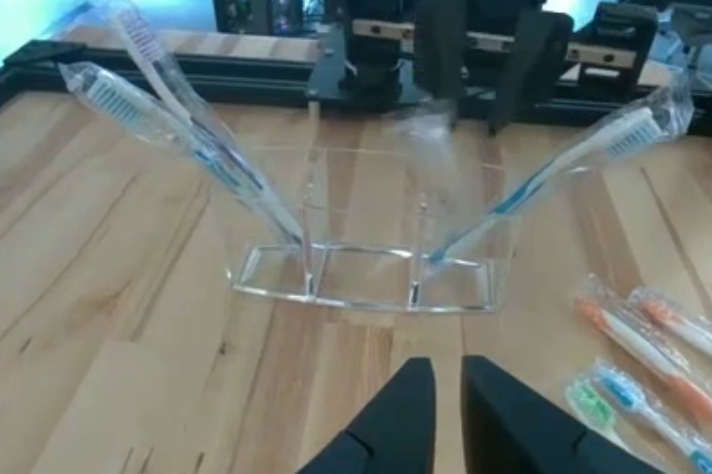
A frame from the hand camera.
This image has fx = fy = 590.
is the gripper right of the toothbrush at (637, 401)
No

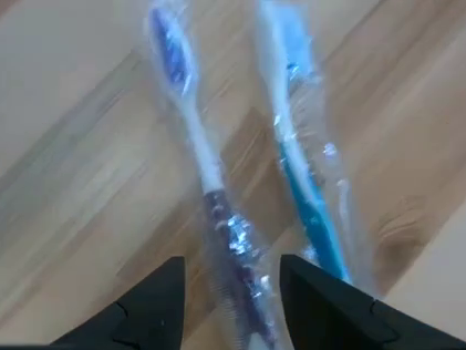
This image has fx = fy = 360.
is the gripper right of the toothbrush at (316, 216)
No

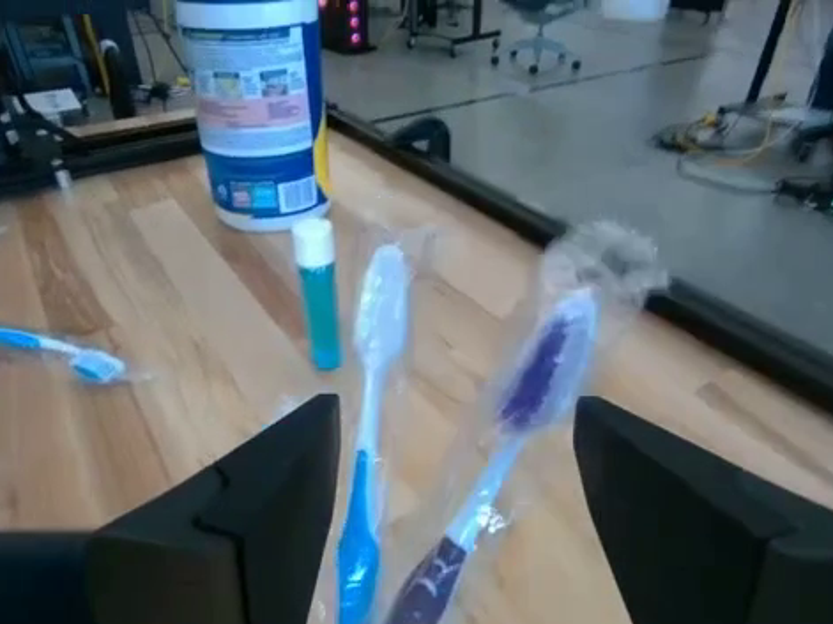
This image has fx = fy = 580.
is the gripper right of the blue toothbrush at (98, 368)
Yes

